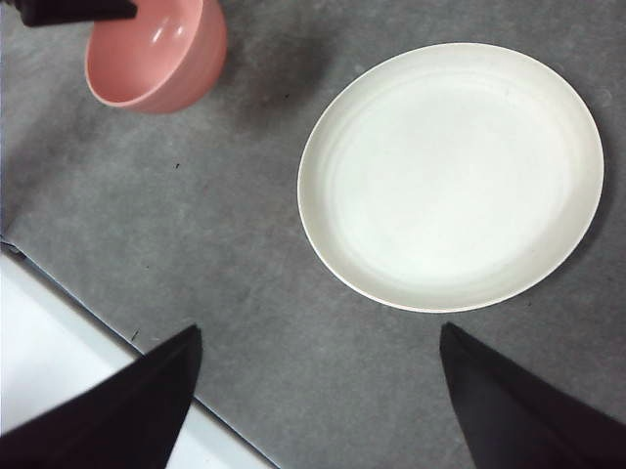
Input: Someone sees this photo directly on a screen. Which half, right or left, should they look at to find the bowl @ <153, 63>?
Output: left
Input: The bowl @ <153, 63> never gets reached by a sideways scan starting at the image centre if the scan goes which way, left or right?
Output: right
